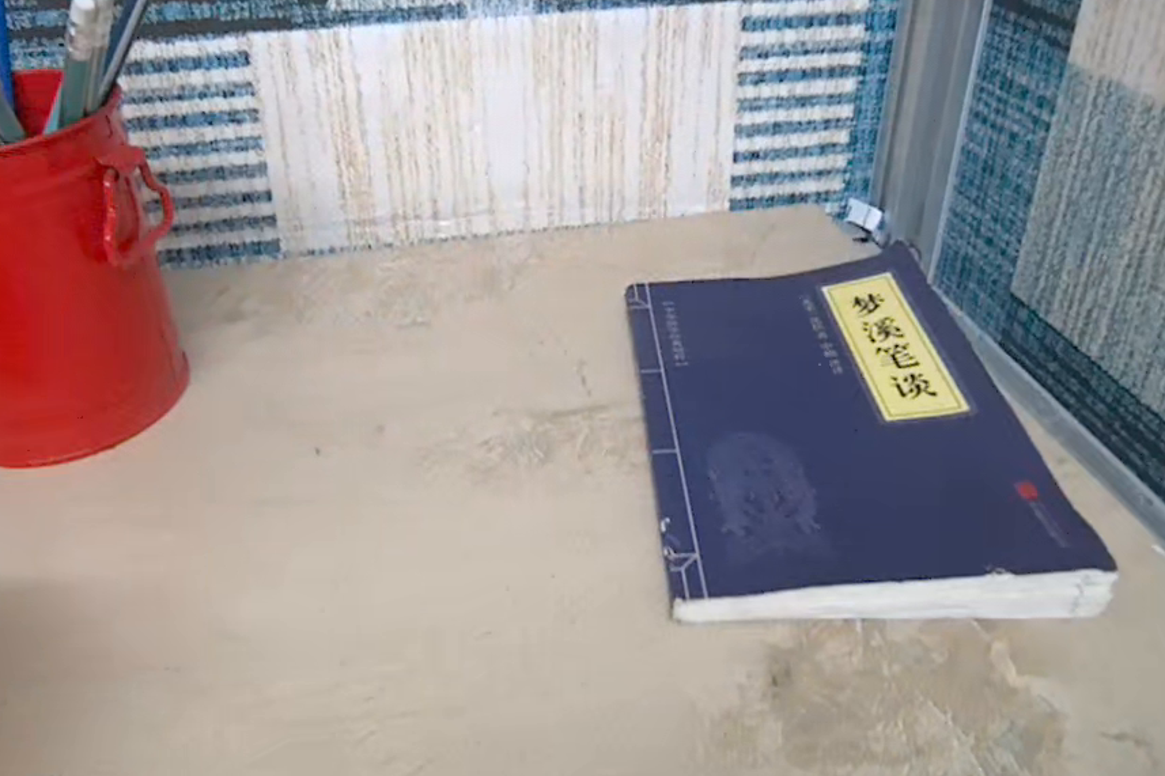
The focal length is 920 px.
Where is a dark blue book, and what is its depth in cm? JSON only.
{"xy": [861, 491], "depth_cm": 30.6}
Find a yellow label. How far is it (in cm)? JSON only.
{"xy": [915, 389], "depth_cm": 34.7}
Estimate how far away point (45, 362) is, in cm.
33.1
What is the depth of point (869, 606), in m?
0.275
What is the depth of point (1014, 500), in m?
0.294
